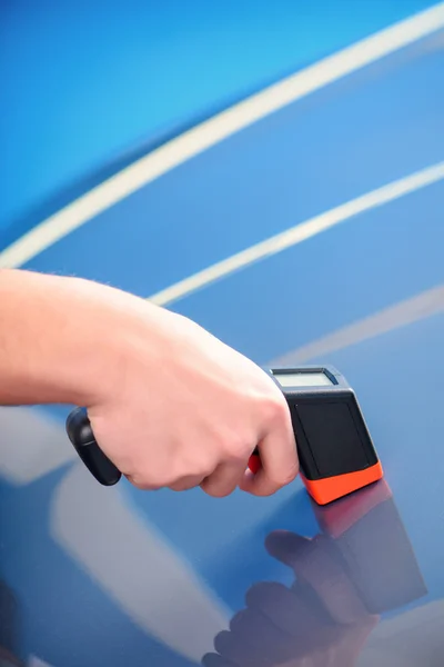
**What's the camera's distance to the handheld measuring device?**
About 68.7 centimetres.

**what is distance of the device display screen to the camera**
Looks like 71.9 centimetres.

**I need the actual distance from the handheld measuring device at (313, 432) to the device display screen at (303, 379), not the on-screen one.**
~4.5 centimetres

**Quick one: the point at (204, 396) nearer the lens than the point at (119, 504)?**
yes

**So how far is the point at (22, 569) from the point at (32, 434)?**
Straight line: 18.3 centimetres.

**Calculate the distance from the point at (119, 504) to the point at (204, 396).**
20.2 centimetres or so.

**What's the depth to the point at (22, 569)?**
Depth: 70.8 centimetres.

